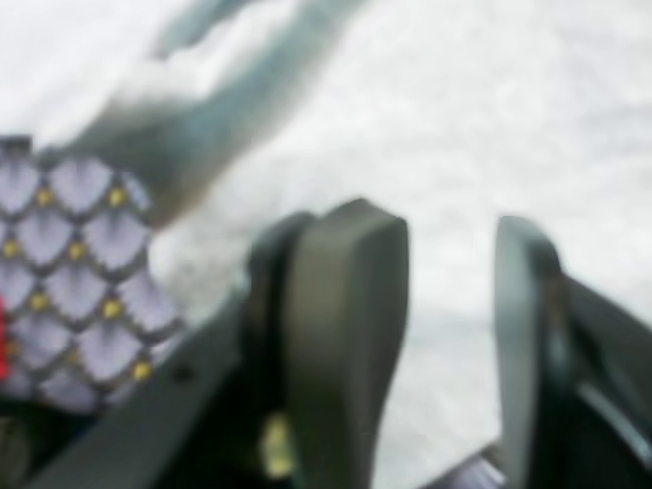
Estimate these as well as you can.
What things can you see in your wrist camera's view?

I can see two dark gripper jaws, a pale whitish surface with a grey-blue streak across it, something with a purple scale-like pattern and yellow dots, and a bit of red at the left edge.

Say how far the surface at (539, 25) is from the surface at (89, 10). Use centimeters.

19.1 centimetres

What's the camera's distance to the point at (507, 26) (centimeters)?

21.4 centimetres

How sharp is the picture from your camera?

The picture is blurry and soft, with little fine detail on the jaws or the pale surface.

Is the surface at (89, 10) out past 20 centimetres from the camera? Reply YES or NO.

YES

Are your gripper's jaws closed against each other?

No, there is a clear gap between the two jaws.

